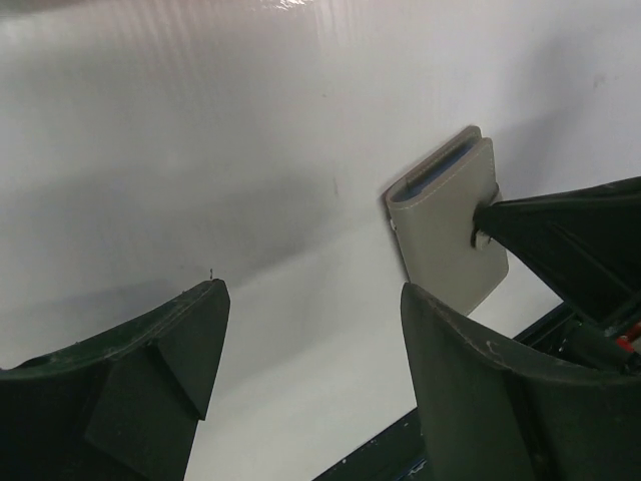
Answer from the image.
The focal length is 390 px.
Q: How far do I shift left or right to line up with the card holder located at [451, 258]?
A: right: 0.078 meters
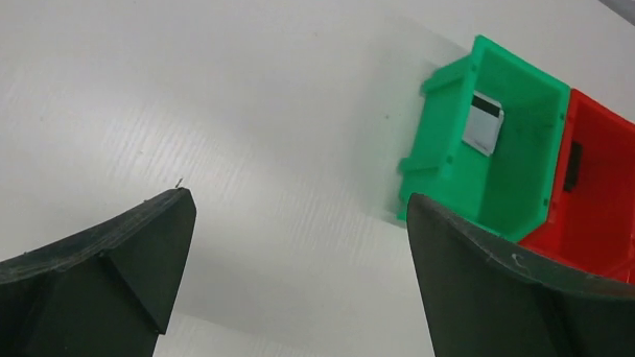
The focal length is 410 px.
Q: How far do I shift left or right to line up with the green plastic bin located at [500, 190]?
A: right: 0.198 meters
